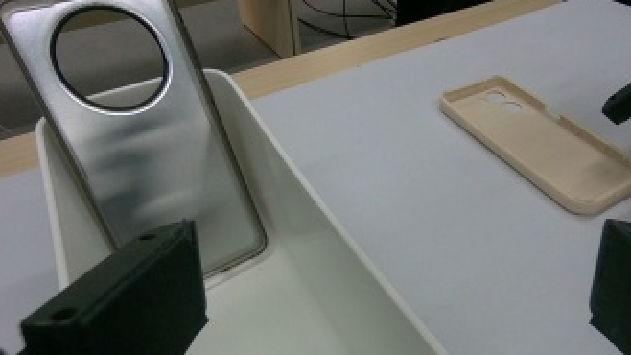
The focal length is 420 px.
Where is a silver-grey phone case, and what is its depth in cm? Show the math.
Pixel: (148, 150)
Endpoints: (65, 155), (206, 84)
Size in the image = √((206 - 65)² + (155 - 84)²) = 158 px
Actual size ≈ 7.9 cm
Distance from the camera = focal length × actual size / size in the image = 420 × 7.9 / 158 = 21.0 cm
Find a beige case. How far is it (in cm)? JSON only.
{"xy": [574, 165], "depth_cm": 32.7}
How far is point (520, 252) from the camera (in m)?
0.27
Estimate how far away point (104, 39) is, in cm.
204.1
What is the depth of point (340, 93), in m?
0.41
